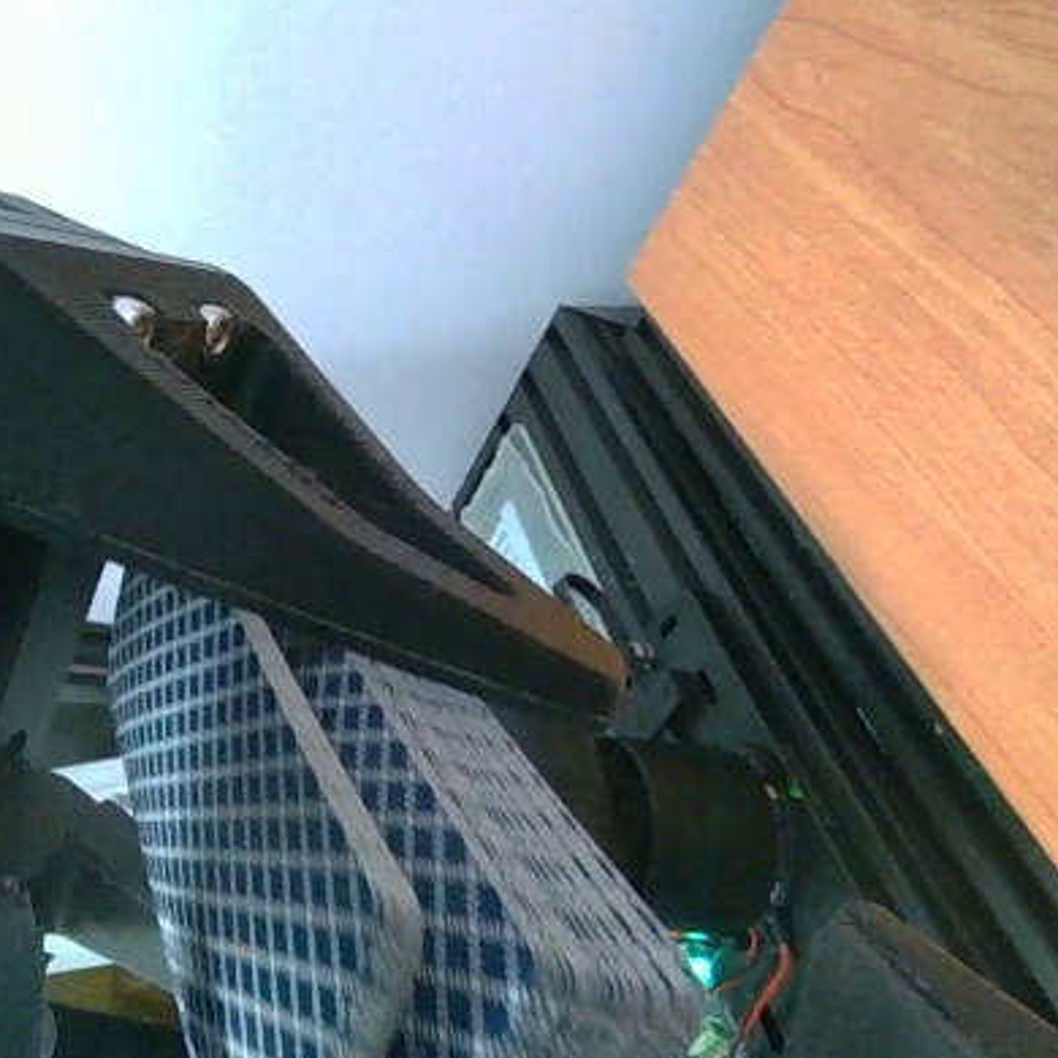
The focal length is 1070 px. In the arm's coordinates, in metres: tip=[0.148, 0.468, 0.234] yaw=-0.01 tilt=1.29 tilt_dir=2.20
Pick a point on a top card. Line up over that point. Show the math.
Top card: pixel (245, 853)
Where the gripper would land: (433, 952)
Error right in the picture ≈ 0.001 m
Error up in the picture ≈ 0.007 m
Picture right, in the arm's axes = (cos(yaw), sin(yaw)) = (cos(-0.01), sin(-0.01)) = (1.000, -0.010)
Picture up, in the arm's axes = (-sin(yaw), cos(yaw)) = (0.010, 1.000)
Move = error right × picture right + error up × picture up = 0.001 × (1.000, -0.010) + 0.007 × (0.010, 1.000) = (0.001, 0.007) m
New position = tip + move = (0.148, 0.468) + (0.001, 0.007) = (0.149, 0.475) m
Distance to move = √(0.001² + 0.007²) = 0.007 m
Lined up to begin with (within 0.02 m)? 0.007 < 0.02, so yes
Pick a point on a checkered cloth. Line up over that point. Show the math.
Checkered cloth: pixel (557, 988)
Where the gripper would land: (433, 952)
Error right in the picture ≈ 0.031 m
Error up in the picture ≈ -0.005 m
Picture right, in the arm's axes = (cos(yaw), sin(yaw)) = (cos(-0.01), sin(-0.01)) = (1.000, -0.010)
Picture up, in the arm's axes = (-sin(yaw), cos(yaw)) = (0.010, 1.000)
Move = error right × picture right + error up × picture up = 0.031 × (1.000, -0.010) + (-0.005) × (0.010, 1.000) = (0.031, -0.005) m
New position = tip + move = (0.148, 0.468) + (0.031, -0.005) = (0.179, 0.463) m
Distance to move = √(0.031² + (-0.005)²) = 0.031 m
Lined up to begin with (within 0.02 m)? 0.031 ≥ 0.02, so no
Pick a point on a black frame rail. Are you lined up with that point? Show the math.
Black frame rail: pixel (747, 663)
Where the gripper would land: (433, 952)
Error right in the picture ≈ -0.188 m, after correcting for the viewing angle (in raw pixels, the point is right of the landing spot)
Error up in the picture ≈ 0.125 m
Picture right, in the arm's axes = (cos(yaw), sin(yaw)) = (cos(-0.01), sin(-0.01)) = (1.000, -0.010)
Picture up, in the arm's axes = (-sin(yaw), cos(yaw)) = (0.010, 1.000)
Move = error right × picture right + error up × picture up = -0.188 × (1.000, -0.010) + 0.125 × (0.010, 1.000) = (-0.187, 0.127) m
New position = tip + move = (0.148, 0.468) + (-0.187, 0.127) = (-0.039, 0.595) m
Distance to move = √((-0.187)² + 0.127²) = 0.226 m
Lined up (within 0.02 m)? 0.226 ≥ 0.02, so no
